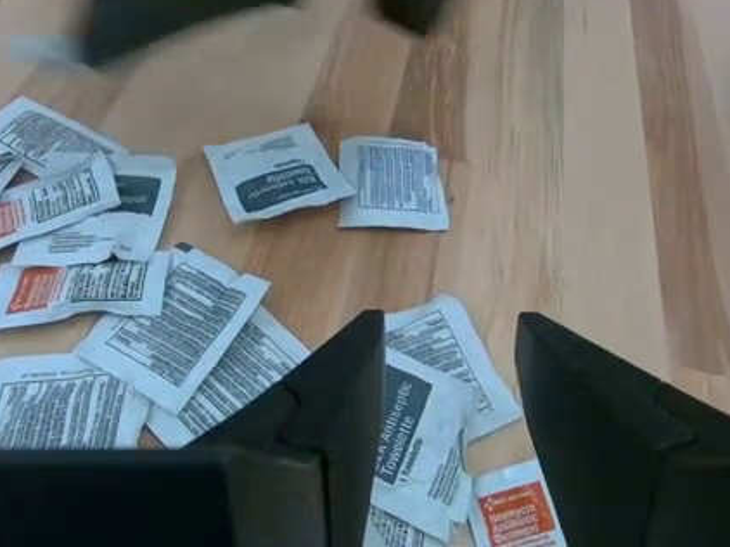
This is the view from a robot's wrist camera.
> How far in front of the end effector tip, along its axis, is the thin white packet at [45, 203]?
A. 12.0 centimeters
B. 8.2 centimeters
A.
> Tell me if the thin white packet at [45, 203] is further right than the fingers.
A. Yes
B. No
B.
